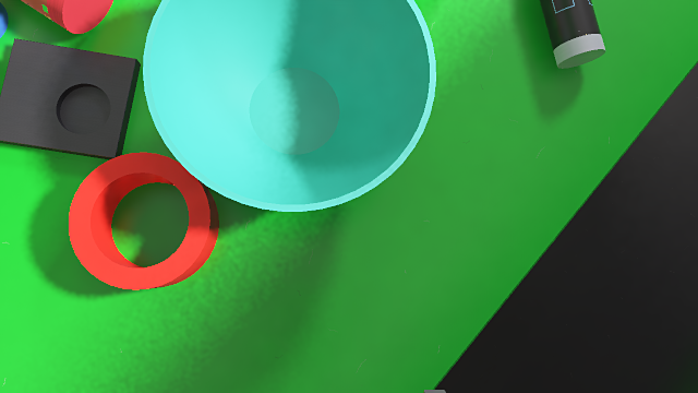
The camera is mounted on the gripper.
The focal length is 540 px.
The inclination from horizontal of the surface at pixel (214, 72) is 54 degrees.
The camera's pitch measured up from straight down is 9 degrees.
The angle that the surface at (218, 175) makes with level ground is 71 degrees.
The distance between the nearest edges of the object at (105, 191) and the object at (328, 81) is 20 mm.
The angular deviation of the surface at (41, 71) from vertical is 90 degrees.
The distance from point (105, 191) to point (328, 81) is 215 mm.
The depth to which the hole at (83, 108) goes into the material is 8 mm.
